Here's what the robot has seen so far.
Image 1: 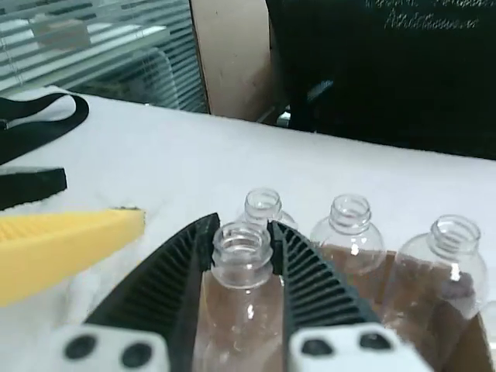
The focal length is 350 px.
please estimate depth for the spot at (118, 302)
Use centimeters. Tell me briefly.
Around 8.9 centimetres.

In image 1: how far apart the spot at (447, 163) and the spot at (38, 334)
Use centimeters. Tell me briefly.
I get 44.0 centimetres.

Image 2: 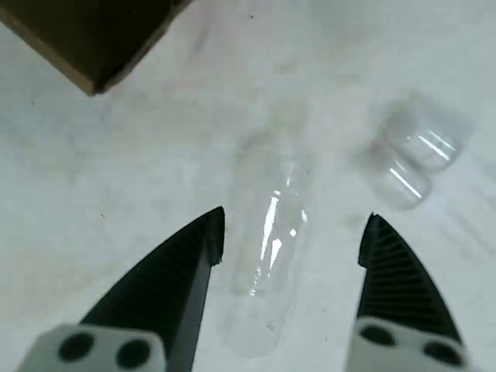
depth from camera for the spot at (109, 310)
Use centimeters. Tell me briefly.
Roughly 8.5 centimetres.

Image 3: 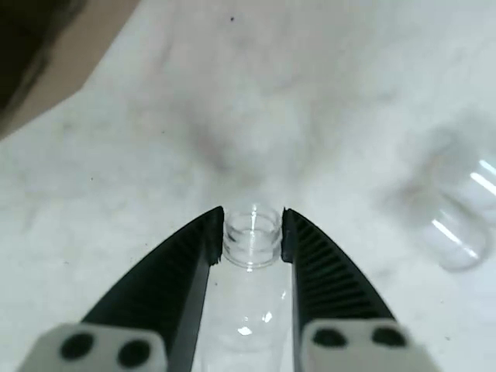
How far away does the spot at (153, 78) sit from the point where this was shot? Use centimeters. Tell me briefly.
12.4 centimetres.

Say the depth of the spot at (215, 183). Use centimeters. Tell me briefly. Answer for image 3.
About 13.8 centimetres from the camera.

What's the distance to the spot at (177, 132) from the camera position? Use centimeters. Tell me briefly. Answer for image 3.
Estimated at 13.1 centimetres.

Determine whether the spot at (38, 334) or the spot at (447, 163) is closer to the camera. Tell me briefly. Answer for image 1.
It looks like the spot at (38, 334) is nearer.

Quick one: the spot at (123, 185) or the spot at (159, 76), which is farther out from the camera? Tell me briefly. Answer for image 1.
the spot at (159, 76)

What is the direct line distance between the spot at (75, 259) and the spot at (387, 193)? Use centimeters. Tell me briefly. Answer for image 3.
Around 13.7 centimetres.

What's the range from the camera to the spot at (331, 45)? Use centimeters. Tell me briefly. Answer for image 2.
The depth is 15.5 centimetres.

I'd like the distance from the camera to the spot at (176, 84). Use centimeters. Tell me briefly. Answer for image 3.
Somewhere near 12.4 centimetres.

